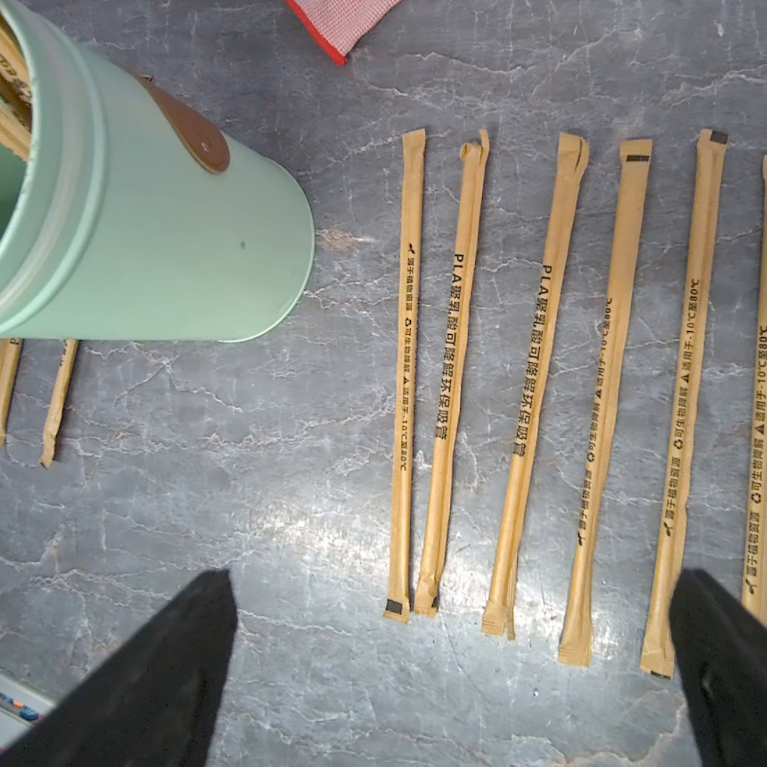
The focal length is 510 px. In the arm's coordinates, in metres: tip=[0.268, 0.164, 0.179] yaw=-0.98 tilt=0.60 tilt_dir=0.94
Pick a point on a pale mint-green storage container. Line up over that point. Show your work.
Pale mint-green storage container: pixel (106, 242)
Spot straight below the gripper: (524, 460)
Offset right in the picture ≈ -0.124 m
Offset up in the picture ≈ 0.077 m
Picture right, in the arm's axes = (cos(yaw), sin(yaw)) = (cos(-0.98), sin(-0.98)) = (0.557, -0.830)
Picture up, in the arm's axes = (-sin(yaw), cos(yaw)) = (0.830, 0.557)
Move = offset right × picture right + offset up × picture up = -0.124 × (0.557, -0.830) + 0.077 × (0.830, 0.557) = (-0.005, 0.146) m
Target = tip + move = (0.268, 0.164) + (-0.005, 0.146) = (0.263, 0.310) m
Distance to move = √((-0.005)² + 0.146²) = 0.146 m
Lined up to begin with (within 0.02 m)? 0.146 ≥ 0.02, so no
